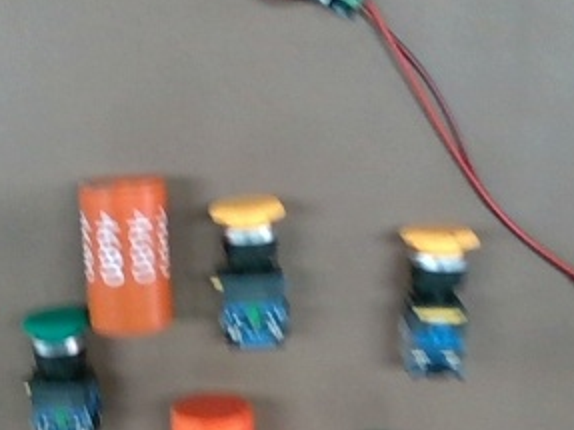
If the photo is flipped horizontally, on which side of the yellow-capped button at 249,211 would the green cap at 57,325 appear: left or right?
A: left B: right
Answer: B
In pixel coordinates where y counts downward from the top row, which of the orange cylinder at 121,207 or the green cap at 57,325 has the larger y value?
A: the orange cylinder B: the green cap
Answer: B
Looking from the camera, on which side of the yellow-capped button at 249,211 would you fail to find the green cap at 57,325, left or right?
A: left B: right
Answer: B
